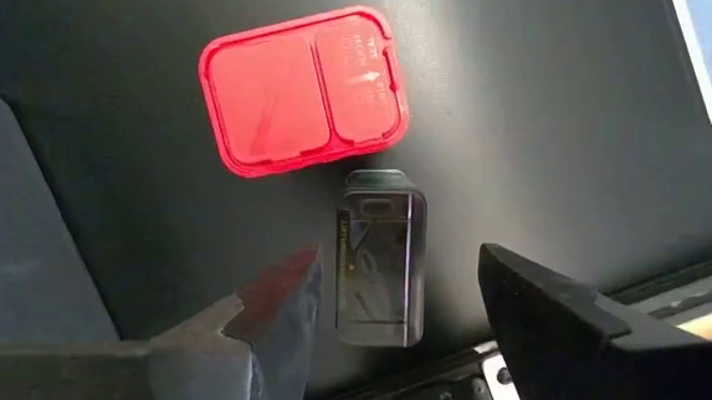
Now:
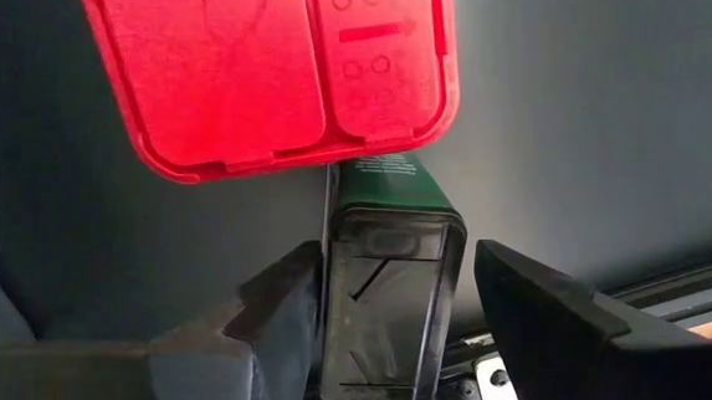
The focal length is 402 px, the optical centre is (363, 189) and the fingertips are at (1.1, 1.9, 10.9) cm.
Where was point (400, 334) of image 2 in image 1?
[389, 275]
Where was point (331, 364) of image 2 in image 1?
[343, 304]
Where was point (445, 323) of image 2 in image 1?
[422, 276]
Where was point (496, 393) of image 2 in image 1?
[503, 390]
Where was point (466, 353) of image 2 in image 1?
[475, 357]
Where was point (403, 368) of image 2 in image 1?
[395, 308]
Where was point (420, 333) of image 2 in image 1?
[404, 276]
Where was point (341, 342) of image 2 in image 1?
[348, 284]
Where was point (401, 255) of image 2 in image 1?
[384, 217]
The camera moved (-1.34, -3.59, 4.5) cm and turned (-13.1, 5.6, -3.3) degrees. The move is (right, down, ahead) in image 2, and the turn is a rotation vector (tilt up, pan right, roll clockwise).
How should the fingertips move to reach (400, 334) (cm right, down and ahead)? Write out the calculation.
Same point in image 1: (389, 275)
Lens distortion: small
Corrected for the turn = (389, 275) rotated by (13.1, -5.6, 3.3) degrees = (347, 182)
Disparity in y = 182 - 334 = -152 px
Pixels from centre = 182 - 189 = -7 px
Depth = (focal length × move down - pixels from centre × move ahead) / disparity = (402 × (-3.59) - (-7) × 4.5) / (-152) = (-1443.18 - (-31.5)) / (-152) = -1411.68 / (-152) = 9.3 cm
Right of the camera = (x - centre x) × depth / focal length = (400 - 363) × 9.3 / 402 = 0.9 cm
Down from the camera = (y - centre y) × depth / focal length = (334 - 189) × 9.3 / 402 = 3.4 cm
Offset = (right, down, depth) - fingertips = (0.9, 3.4, 9.3) - (1.1, 1.9, 10.9) = (-0.2, 1.5, -1.6) cm
Would closing now pinch that exact spot? yes
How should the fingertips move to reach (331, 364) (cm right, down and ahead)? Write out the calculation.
Same point in image 1: (343, 304)
Lens distortion: small
Corrected for the turn = (343, 304) rotated by (13.1, -5.6, 3.3) degrees = (301, 207)
Disparity in y = 207 - 364 = -157 px
Pixels from centre = 207 - 189 = 18 px
Depth = (focal length × move down - pixels from centre × move ahead) / disparity = (402 × (-3.59) - 18 × 4.5) / (-157) = (-1443.18 - 81) / (-157) = -1524.18 / (-157) = 9.7 cm
Right of the camera = (x - centre x) × depth / focal length = (331 - 363) × 9.7 / 402 = -0.8 cm
Down from the camera = (y - centre y) × depth / focal length = (364 - 189) × 9.7 / 402 = 4.2 cm
Offset = (right, down, depth) - fingertips = (-0.8, 4.2, 9.7) - (1.1, 1.9, 10.9) = (-1.9, 2.3, -1.2) cm
Would closing now pinch that exact spot? no
